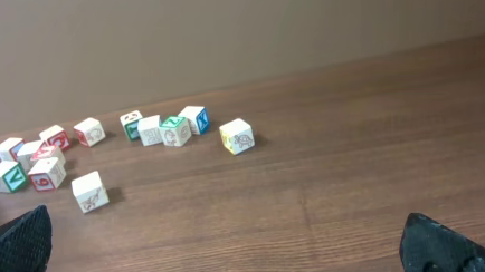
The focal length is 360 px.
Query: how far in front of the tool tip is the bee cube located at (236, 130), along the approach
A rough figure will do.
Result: Around 32 cm.
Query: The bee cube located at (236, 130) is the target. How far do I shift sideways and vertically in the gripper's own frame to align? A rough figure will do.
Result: Right 1 cm, down 15 cm.
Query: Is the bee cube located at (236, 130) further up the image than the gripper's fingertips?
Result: Yes.
